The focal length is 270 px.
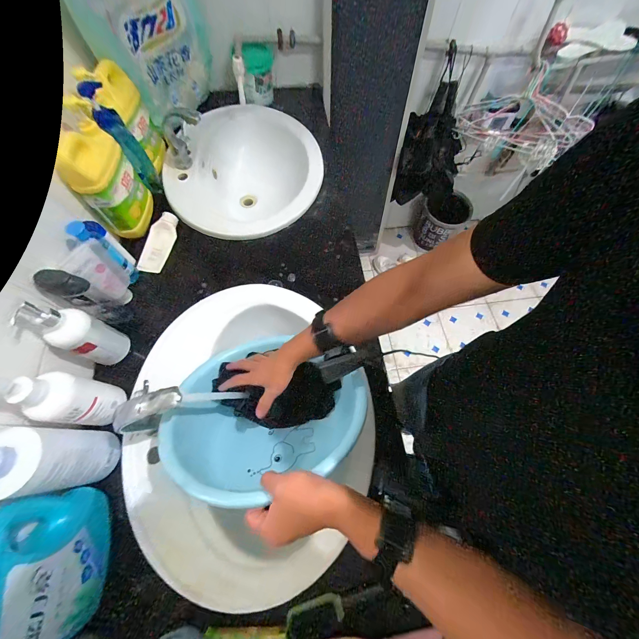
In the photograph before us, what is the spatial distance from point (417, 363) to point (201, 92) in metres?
1.368

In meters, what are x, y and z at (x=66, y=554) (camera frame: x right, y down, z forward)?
(-0.334, 0.310, 0.357)

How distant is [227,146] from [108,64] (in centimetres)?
31.1

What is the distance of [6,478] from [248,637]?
1.238 feet

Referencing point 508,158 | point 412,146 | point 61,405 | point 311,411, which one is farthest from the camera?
point 508,158

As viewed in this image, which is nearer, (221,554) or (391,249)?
(221,554)

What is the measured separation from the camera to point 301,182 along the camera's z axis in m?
0.941

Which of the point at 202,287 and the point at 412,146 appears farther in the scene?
the point at 412,146

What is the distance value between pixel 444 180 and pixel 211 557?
5.218ft

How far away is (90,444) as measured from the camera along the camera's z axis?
0.422 metres

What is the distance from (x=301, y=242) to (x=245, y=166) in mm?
399

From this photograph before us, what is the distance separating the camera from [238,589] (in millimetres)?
401

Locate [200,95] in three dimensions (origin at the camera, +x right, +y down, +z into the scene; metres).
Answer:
(-0.375, -0.711, 0.857)

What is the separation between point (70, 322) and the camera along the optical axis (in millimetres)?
445

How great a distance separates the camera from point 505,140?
106.0cm

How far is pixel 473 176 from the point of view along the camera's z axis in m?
1.523

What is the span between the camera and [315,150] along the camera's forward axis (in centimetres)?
89.6

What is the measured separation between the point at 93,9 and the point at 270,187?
1.672 feet

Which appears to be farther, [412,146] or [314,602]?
[412,146]

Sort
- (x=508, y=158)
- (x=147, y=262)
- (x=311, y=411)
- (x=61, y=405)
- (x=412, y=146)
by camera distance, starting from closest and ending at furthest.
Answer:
1. (x=61, y=405)
2. (x=311, y=411)
3. (x=147, y=262)
4. (x=412, y=146)
5. (x=508, y=158)

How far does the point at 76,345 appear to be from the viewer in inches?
17.98

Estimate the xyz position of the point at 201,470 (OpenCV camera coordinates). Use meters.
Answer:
(-0.194, 0.248, 0.446)

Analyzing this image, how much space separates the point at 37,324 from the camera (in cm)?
41.1
